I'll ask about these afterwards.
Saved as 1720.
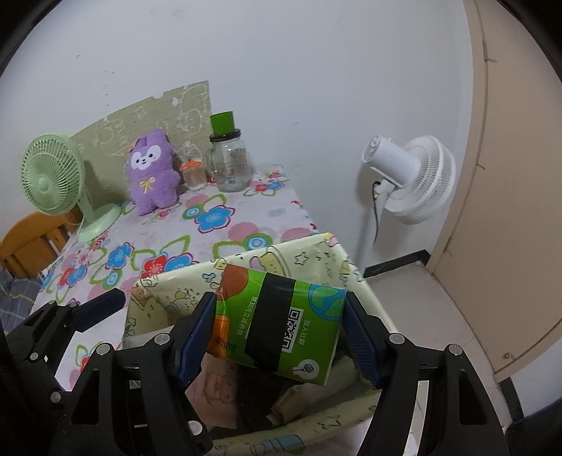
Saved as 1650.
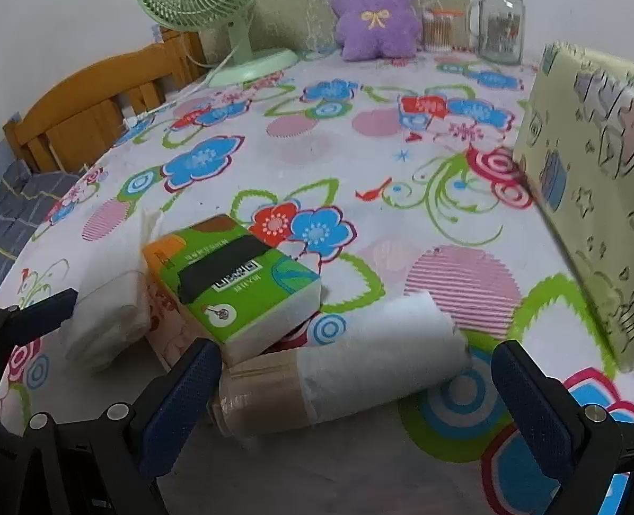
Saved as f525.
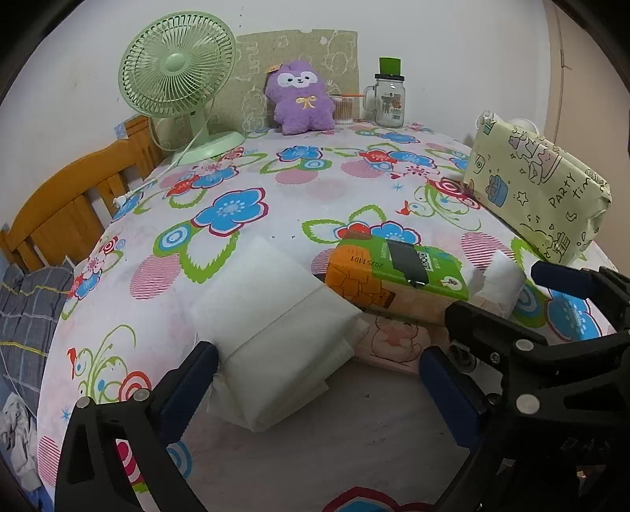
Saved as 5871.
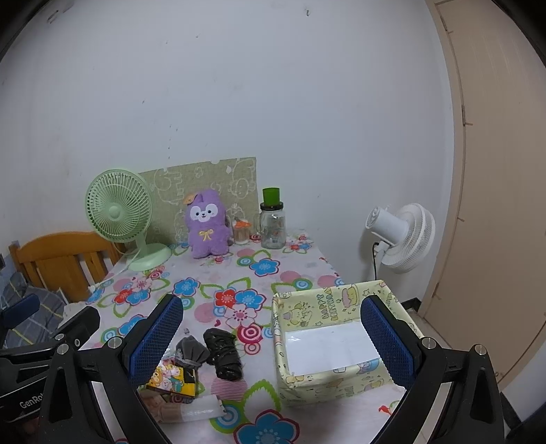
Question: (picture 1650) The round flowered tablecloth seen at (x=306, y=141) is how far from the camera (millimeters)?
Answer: 271 mm.

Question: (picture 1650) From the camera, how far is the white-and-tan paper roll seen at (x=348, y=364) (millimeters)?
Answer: 108 mm.

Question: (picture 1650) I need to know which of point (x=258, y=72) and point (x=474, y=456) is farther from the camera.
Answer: Point (x=258, y=72).

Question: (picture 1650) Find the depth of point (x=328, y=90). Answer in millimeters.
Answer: 361 mm.

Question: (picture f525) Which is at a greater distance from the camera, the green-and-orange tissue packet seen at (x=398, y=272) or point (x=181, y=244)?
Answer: Point (x=181, y=244).

